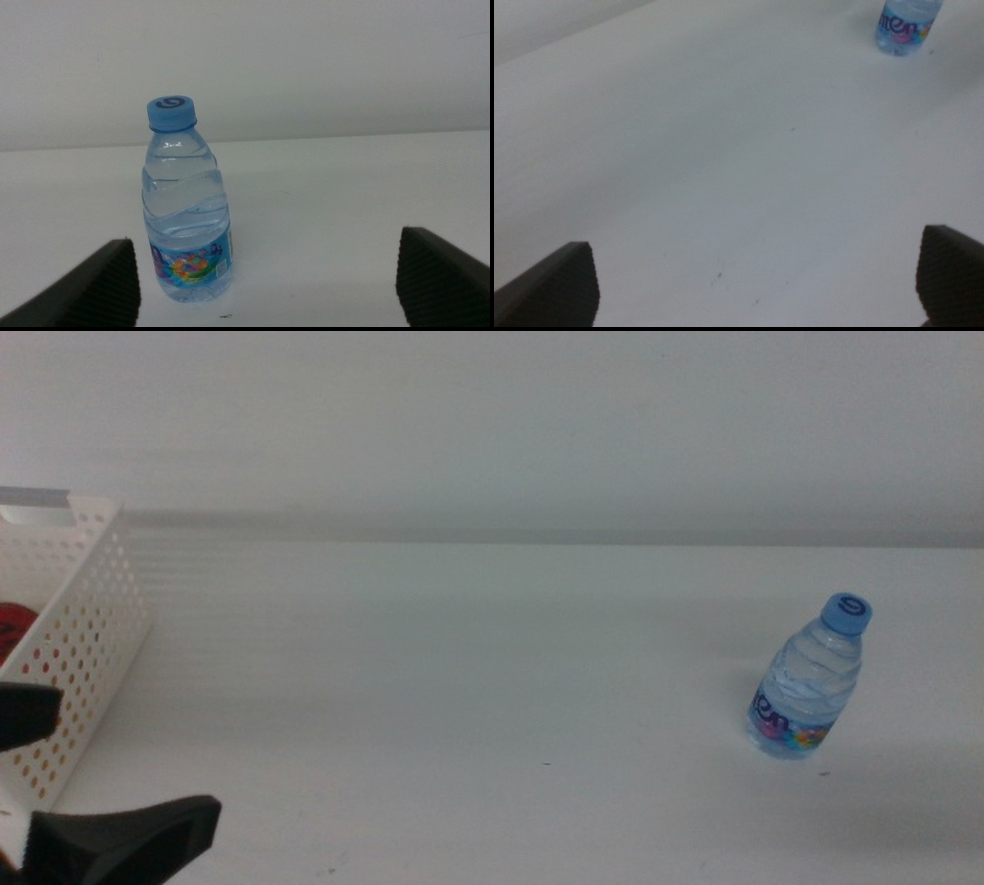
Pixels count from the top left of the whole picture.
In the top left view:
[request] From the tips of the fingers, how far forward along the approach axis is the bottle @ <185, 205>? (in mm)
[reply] 160mm more.
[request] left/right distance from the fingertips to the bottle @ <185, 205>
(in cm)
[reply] 5.3cm to the left, more or less.
